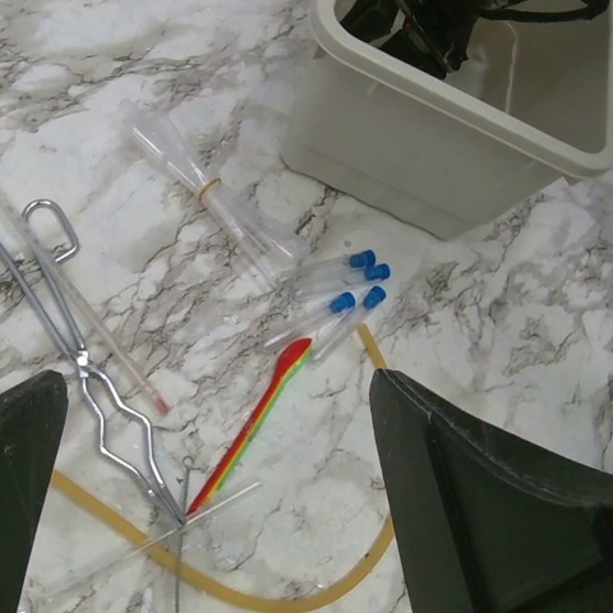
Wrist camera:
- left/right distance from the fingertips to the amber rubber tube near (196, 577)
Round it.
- Left 2 cm
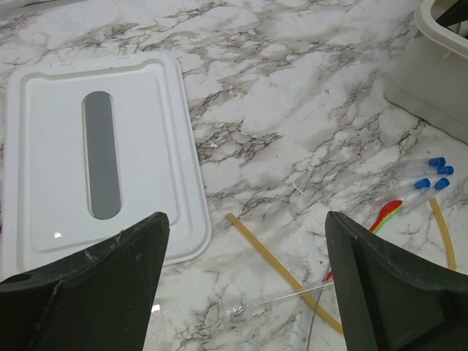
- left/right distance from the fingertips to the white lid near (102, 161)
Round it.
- Left 18 cm
